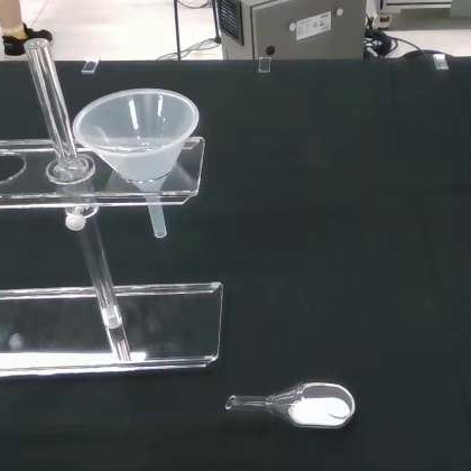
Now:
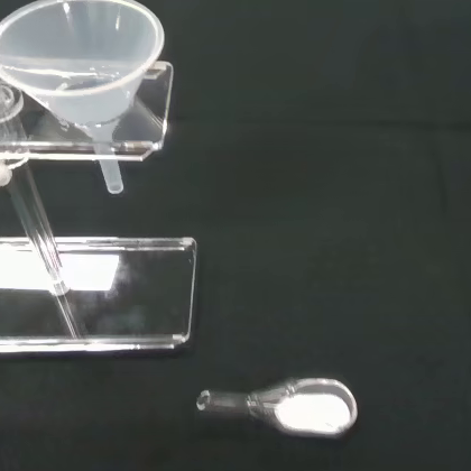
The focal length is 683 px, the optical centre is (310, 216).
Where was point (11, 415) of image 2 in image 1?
[76, 419]
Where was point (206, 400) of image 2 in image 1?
[233, 402]
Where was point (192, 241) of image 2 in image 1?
[219, 285]
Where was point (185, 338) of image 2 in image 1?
[215, 357]
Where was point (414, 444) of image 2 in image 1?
[402, 436]
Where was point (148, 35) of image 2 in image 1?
[187, 116]
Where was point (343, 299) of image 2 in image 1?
[343, 327]
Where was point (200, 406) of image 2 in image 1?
[227, 407]
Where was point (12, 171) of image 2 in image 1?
[86, 220]
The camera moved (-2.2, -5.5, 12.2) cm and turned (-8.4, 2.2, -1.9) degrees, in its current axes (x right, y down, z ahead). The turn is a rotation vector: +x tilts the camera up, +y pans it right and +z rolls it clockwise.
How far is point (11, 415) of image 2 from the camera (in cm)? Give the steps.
Match in image 1: (76, 419)
Lens distortion: small
Corrected for the turn = (76, 419) rotated by (8.4, -2.2, 1.9) degrees = (49, 308)
Disparity in y = 308 - 415 = -107 px
Pixels from centre = 308 - 216 = 92 px
Depth = (focal length * move down - pixels from centre * move ahead) / disparity = (683 * (-5.5) - 92 * 12.2) / (-107) = (-3756.5 - 1122.4) / (-107) = -4878.9 / (-107) = 45.6 cm
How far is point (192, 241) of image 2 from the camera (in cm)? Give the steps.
Match in image 1: (219, 285)
Lens distortion: small
Corrected for the turn = (219, 285) rotated by (8.4, -2.2, 1.9) degrees = (192, 181)
Disparity in y = 181 - 241 = -60 px
Pixels from centre = 181 - 216 = -35 px
Depth = (focal length * move down - pixels from centre * move ahead) / disparity = (683 * (-5.5) - (-35) * 12.2) / (-60) = (-3756.5 - (-427)) / (-60) = -3329.5 / (-60) = 55.5 cm
